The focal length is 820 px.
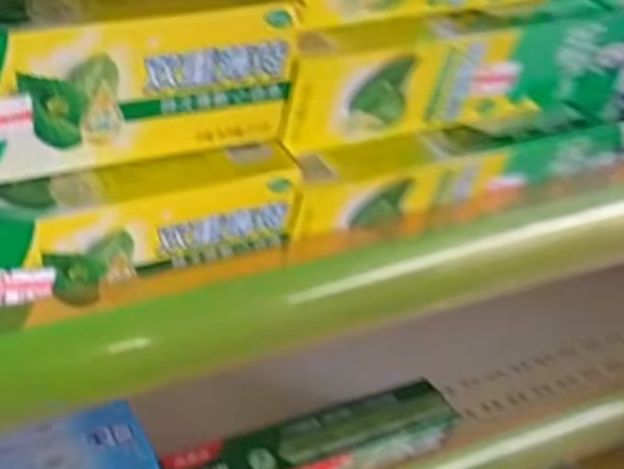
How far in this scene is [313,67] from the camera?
0.33 meters

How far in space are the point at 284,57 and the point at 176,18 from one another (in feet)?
0.17

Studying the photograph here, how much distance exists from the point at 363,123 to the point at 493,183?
74 millimetres

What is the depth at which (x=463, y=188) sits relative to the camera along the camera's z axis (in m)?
0.39

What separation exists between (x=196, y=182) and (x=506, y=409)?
16.66 inches

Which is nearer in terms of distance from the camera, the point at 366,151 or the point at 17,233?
the point at 17,233

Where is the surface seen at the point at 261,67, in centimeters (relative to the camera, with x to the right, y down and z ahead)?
(-2.1, -6.2, 31.6)

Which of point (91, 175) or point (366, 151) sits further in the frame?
point (366, 151)

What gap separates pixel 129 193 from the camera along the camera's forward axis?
29.7 cm

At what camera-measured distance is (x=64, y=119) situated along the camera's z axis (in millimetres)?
283

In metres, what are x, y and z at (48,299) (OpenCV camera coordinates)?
(-0.100, 0.024, 0.296)

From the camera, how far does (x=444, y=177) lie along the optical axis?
38.2cm

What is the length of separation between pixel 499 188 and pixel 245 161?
0.13m

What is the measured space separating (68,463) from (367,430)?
0.638 feet

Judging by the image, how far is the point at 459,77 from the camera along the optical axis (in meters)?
0.38

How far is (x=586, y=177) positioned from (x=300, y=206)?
0.17 metres

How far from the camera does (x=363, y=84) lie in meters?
0.35

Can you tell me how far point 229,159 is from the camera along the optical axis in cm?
32.7

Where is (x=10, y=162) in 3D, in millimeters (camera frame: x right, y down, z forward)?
(-108, -26, 280)

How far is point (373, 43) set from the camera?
35.3cm
